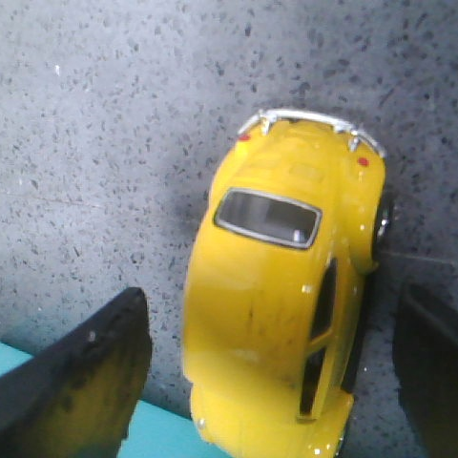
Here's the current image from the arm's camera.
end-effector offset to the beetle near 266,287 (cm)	right: 0, up: 2, back: 1
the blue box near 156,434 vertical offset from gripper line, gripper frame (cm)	down: 6
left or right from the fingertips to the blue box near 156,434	left
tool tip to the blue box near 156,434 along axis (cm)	3
